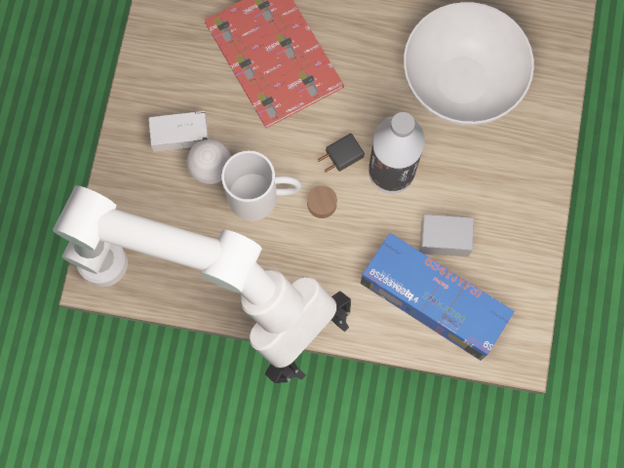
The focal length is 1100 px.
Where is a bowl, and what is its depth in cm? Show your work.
Position in the image: (468, 63)
Endpoints: (422, 18), (513, 109)
Size in pixels = sqrt((513 - 422)^2 + (109 - 18)^2) = 129 px
Physical size ≈ 18.6 cm
Distance = focal length * physical size / size in pixels = 1100 * 18.6 / 129 = 158.6 cm
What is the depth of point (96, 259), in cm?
146.3
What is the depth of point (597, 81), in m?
2.450
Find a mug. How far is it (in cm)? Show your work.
Position in the image: (252, 183)
Endpoints: (228, 202), (273, 168)
Size in pixels = sqrt((273 - 228)^2 + (202 - 168)^2) = 56 px
Physical size ≈ 7.9 cm
Distance = focal length * physical size / size in pixels = 1100 * 7.9 / 56 = 155.2 cm
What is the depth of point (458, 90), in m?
1.649
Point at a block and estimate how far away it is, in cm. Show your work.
Position in the image: (447, 235)
Endpoints: (421, 233), (472, 237)
Size in pixels = sqrt((472 - 421)^2 + (237 - 233)^2) = 51 px
Physical size ≈ 7.3 cm
Distance = focal length * physical size / size in pixels = 1100 * 7.3 / 51 = 157.5 cm
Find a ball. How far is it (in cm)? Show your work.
Position in the image: (208, 161)
Endpoints: (199, 181), (215, 140)
Size in pixels = sqrt((215 - 199)^2 + (181 - 140)^2) = 44 px
Physical size ≈ 6.3 cm
Distance = focal length * physical size / size in pixels = 1100 * 6.3 / 44 = 157.5 cm
